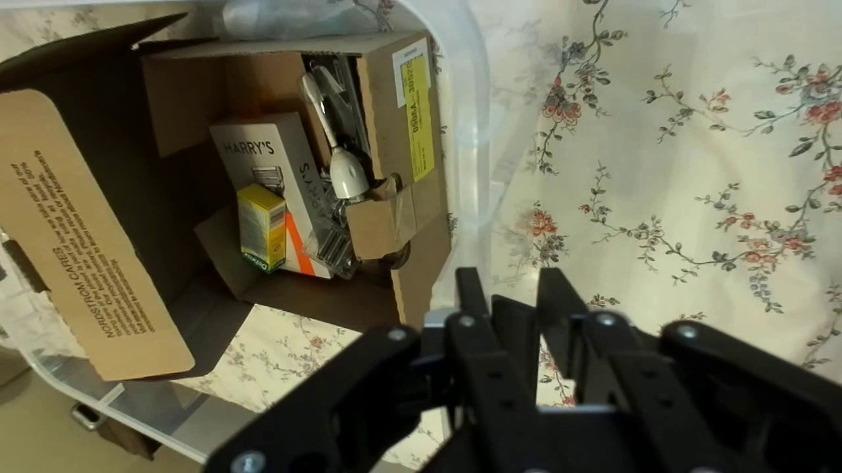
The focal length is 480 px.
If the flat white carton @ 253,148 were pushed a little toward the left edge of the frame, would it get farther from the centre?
yes
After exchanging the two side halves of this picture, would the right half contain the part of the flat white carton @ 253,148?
yes
